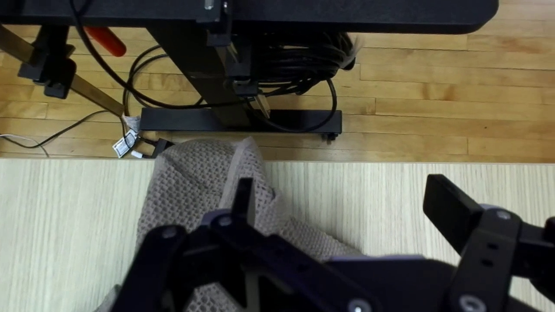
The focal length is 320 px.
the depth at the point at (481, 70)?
1035 millimetres
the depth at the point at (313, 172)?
283 millimetres
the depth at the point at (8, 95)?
1075 millimetres
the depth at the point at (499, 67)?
1035 millimetres
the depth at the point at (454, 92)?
1027 millimetres
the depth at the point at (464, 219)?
122 millimetres
